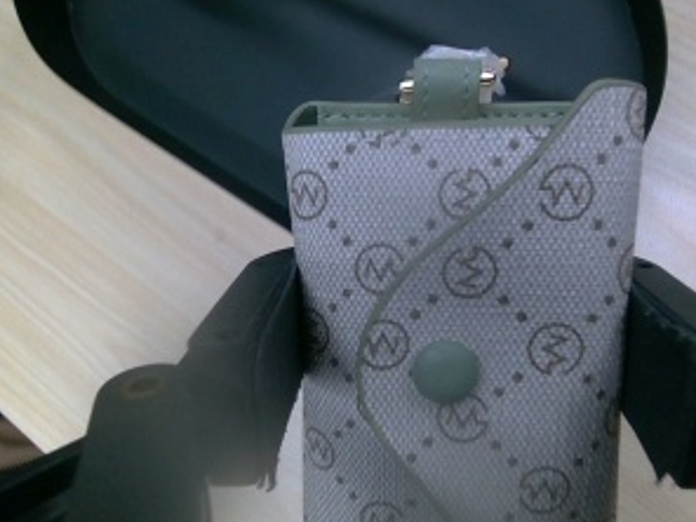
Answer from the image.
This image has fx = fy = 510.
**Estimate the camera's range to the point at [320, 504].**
Maybe 0.090m.

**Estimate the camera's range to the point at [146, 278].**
Maybe 0.260m.

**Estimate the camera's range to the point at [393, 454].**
Maybe 0.084m.

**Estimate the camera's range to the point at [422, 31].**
Maybe 0.206m.

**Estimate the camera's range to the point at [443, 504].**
Maybe 0.084m.

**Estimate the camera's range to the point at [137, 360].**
Maybe 0.262m.

